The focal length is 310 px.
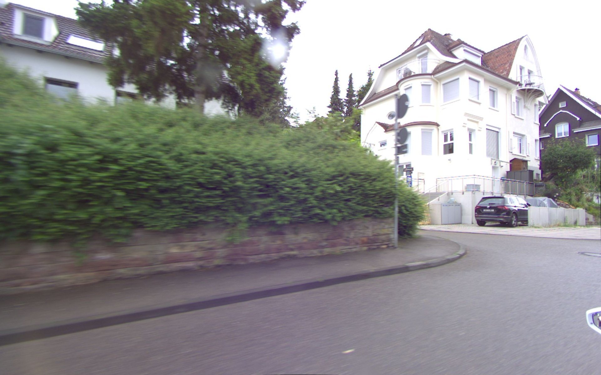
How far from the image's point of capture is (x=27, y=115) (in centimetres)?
448

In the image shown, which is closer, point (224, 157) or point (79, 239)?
point (79, 239)

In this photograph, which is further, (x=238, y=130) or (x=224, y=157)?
(x=238, y=130)

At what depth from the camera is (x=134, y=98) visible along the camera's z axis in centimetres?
582

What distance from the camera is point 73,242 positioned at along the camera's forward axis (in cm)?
452

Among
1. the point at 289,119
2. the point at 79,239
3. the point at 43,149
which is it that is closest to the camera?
the point at 43,149

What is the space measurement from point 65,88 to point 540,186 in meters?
28.3

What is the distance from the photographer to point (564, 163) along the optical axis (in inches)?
912

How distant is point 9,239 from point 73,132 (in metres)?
1.63

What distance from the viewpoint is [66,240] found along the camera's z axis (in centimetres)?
455

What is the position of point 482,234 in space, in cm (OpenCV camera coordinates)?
(664, 161, 1138)

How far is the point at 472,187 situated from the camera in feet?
62.5

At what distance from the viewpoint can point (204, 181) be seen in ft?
17.9

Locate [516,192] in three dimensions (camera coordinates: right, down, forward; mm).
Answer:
(15442, 218, 22216)

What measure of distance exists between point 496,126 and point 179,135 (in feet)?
87.3

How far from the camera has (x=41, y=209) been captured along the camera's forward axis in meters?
4.25

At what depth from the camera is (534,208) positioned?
1679 centimetres

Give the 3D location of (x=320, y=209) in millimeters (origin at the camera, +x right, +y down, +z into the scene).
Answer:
(384, 417, 6656)

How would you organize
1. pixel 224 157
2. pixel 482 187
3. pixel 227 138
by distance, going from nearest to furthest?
1. pixel 224 157
2. pixel 227 138
3. pixel 482 187

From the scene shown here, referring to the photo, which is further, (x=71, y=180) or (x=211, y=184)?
(x=211, y=184)

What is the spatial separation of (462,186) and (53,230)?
23.1m

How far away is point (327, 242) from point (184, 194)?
319 cm

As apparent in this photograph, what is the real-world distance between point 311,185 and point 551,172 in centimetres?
2589
